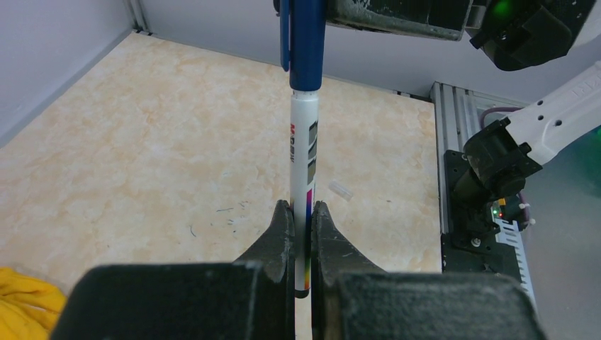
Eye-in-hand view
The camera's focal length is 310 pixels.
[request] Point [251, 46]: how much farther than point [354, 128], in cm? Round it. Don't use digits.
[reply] fourteen centimetres
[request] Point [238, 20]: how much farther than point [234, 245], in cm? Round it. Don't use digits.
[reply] twenty-seven centimetres
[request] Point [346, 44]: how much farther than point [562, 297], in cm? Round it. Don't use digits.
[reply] twenty-five centimetres
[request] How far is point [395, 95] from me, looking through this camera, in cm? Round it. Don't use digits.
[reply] sixty-seven centimetres
